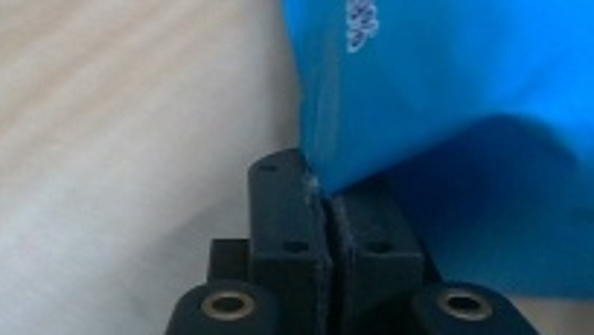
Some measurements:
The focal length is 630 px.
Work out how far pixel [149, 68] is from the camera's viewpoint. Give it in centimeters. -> Somewhere near 14.4 cm.
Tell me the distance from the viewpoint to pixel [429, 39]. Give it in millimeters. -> Roughly 87 mm from the viewpoint.
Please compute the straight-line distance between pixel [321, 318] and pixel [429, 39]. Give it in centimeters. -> 4.0 cm
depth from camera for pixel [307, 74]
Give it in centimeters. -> 13.1 cm or so.
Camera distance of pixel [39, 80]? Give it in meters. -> 0.141 m from the camera.
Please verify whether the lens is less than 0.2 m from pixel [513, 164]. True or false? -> true
